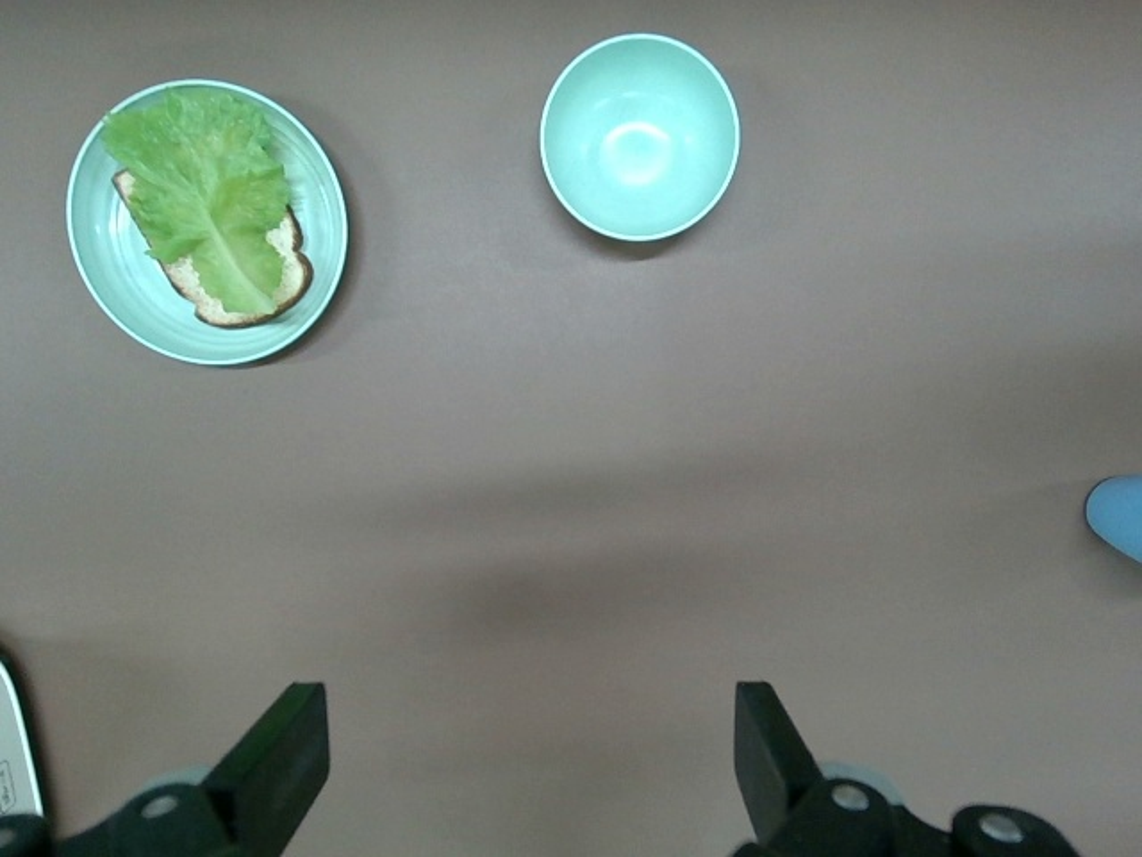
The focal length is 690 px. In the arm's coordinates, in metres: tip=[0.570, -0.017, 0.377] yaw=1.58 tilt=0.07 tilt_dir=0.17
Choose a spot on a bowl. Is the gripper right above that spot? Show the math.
Bowl: at (639, 133)
Spot straight below the gripper: (558, 439)
Error right in the image ≈ 0.065 m
Error up in the image ≈ 0.225 m
Image right, in the arm's axes = (cos(yaw), sin(yaw)) = (cos(1.58), sin(1.58)) = (-0.009, 1.000)
Image up, in the arm's axes = (-sin(yaw), cos(yaw)) = (-1.000, -0.009)
Move = error right · image right + error up · image up = 0.065 · (-0.009, 1.000) + 0.225 · (-1.000, -0.009) = (-0.226, 0.063) m
Goal = tip + move = (0.570, -0.017) + (-0.226, 0.063) = (0.344, 0.046) m
Distance to move = √((-0.226)² + 0.063²) = 0.235 m
Lined up (within 0.02 m)? 0.235 ≥ 0.02, so no
